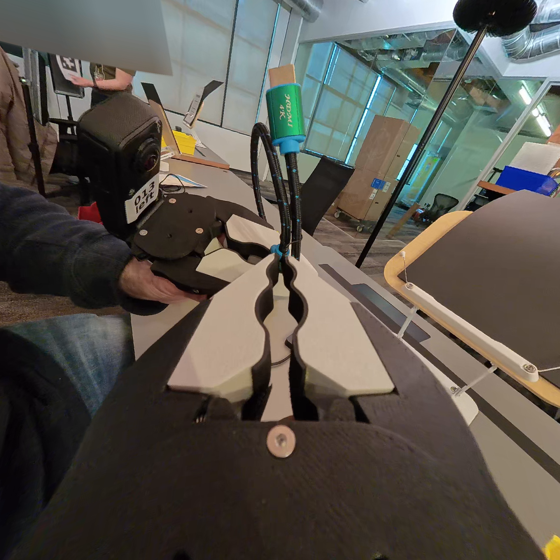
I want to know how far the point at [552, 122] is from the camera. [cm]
Around 370.1cm.

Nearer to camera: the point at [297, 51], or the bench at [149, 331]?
The bench at [149, 331].

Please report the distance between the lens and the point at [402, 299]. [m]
Around 2.383m.

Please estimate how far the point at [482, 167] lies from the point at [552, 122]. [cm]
Around 93.6cm.

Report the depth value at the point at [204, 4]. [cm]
Around 362.5cm.

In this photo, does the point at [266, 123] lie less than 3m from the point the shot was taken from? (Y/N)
N.

